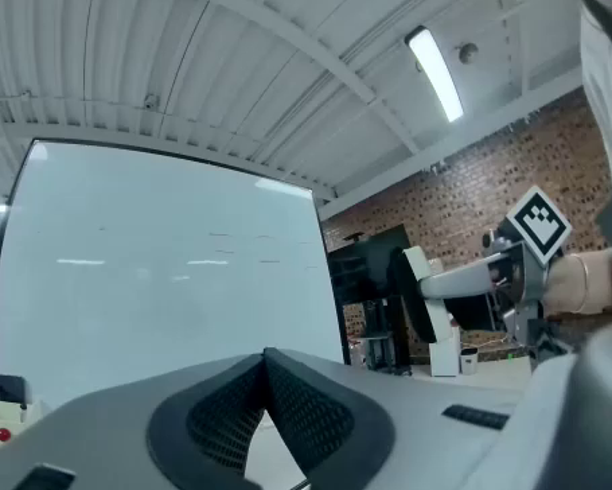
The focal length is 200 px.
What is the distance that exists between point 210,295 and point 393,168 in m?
2.98

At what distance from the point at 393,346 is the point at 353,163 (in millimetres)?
2396

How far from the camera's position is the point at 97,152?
0.39 m

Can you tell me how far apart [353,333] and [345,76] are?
312.8 cm

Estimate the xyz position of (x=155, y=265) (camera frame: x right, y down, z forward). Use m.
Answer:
(-0.399, 0.054, 0.445)

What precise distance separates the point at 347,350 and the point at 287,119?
200.8 cm

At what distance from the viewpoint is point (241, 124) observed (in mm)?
1746

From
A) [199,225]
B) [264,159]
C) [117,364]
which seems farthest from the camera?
[264,159]

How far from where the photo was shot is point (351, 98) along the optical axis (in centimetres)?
179.4

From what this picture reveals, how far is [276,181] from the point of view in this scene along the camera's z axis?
35.44 inches

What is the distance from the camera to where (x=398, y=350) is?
2.29 metres

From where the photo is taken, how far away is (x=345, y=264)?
2.41 metres

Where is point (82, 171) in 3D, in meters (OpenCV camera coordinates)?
(-0.621, -0.231, 0.349)

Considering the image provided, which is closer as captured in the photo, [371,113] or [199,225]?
[199,225]

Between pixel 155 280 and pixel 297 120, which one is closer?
pixel 155 280

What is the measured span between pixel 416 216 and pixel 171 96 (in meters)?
2.95

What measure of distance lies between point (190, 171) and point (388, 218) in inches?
107.27

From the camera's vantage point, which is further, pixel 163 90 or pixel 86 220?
pixel 163 90

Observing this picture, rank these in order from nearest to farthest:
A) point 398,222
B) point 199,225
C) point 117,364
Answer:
1. point 117,364
2. point 199,225
3. point 398,222

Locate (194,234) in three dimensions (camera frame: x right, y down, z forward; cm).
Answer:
(-33.6, -3.4, 55.4)

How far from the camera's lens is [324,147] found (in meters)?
2.38

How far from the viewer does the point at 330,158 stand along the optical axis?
260.4cm

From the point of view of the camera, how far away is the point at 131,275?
15.40 inches
